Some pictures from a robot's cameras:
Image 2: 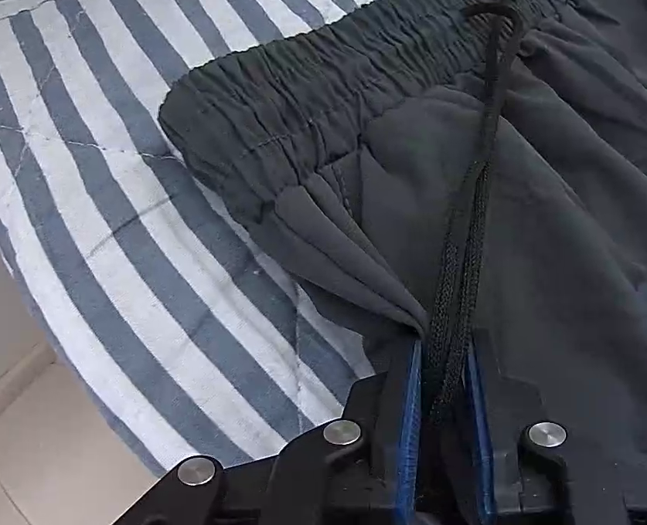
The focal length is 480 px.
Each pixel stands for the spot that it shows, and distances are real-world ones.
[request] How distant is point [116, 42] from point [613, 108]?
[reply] 9.4 inches.
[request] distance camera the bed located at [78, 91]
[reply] 6.2 inches.
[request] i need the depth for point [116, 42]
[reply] 6.6 inches.
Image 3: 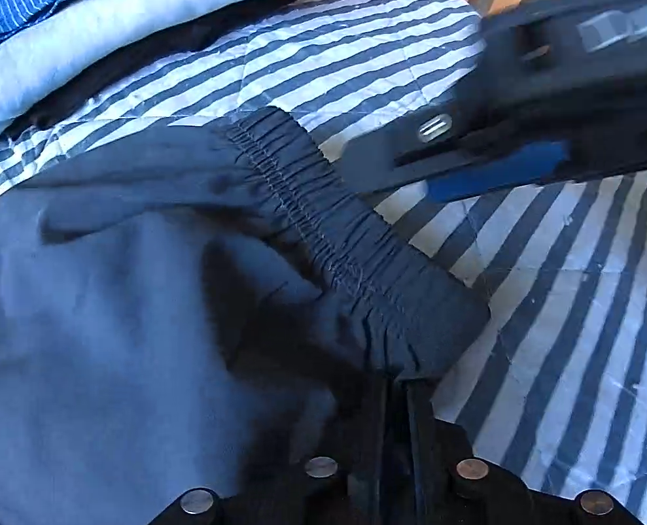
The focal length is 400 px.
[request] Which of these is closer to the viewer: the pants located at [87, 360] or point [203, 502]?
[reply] Point [203, 502].
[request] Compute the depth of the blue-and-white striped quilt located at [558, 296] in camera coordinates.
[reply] 6.9 inches.
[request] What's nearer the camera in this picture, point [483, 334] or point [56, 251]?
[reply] Point [56, 251].
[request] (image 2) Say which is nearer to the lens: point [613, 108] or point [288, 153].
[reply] Point [288, 153].
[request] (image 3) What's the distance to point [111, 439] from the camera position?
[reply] 4.3 inches.
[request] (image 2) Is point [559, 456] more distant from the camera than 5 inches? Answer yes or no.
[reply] No.
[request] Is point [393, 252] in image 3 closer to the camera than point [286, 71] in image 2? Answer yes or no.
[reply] Yes.
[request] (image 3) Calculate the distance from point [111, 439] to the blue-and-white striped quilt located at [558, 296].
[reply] 7.9 inches.
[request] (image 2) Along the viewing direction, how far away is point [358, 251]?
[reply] 5.9 inches.
